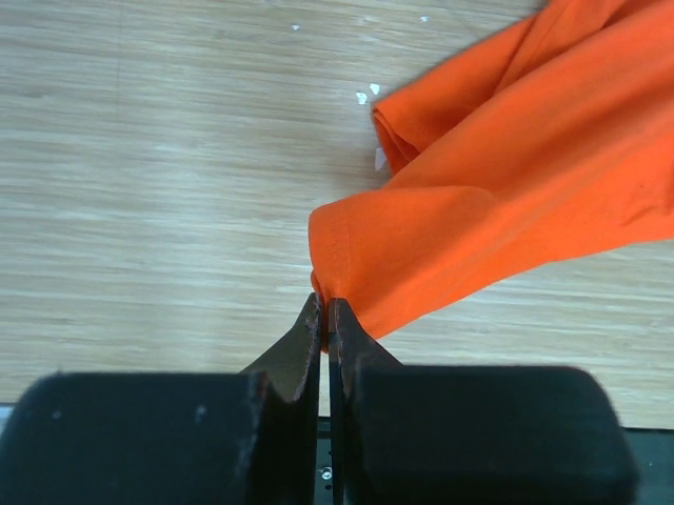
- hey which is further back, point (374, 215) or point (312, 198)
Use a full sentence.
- Of point (374, 215) and point (312, 198), the more remote from the camera is point (312, 198).
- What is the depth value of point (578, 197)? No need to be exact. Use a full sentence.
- The z-distance from the camera to point (578, 197) is 273 millimetres.
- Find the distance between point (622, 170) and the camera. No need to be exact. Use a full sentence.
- The depth at point (622, 170) is 269 millimetres.
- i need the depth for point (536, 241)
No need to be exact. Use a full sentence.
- Looking through the camera, point (536, 241) is about 284 millimetres away.
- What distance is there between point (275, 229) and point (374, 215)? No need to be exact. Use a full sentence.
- The vector from point (275, 229) to point (374, 215) has a length of 119 millimetres.
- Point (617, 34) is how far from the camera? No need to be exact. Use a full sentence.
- Relative to the camera, point (617, 34) sits at a depth of 247 millimetres.
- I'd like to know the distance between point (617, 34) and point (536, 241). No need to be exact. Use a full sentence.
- The distance from point (617, 34) to point (536, 241) is 133 millimetres.
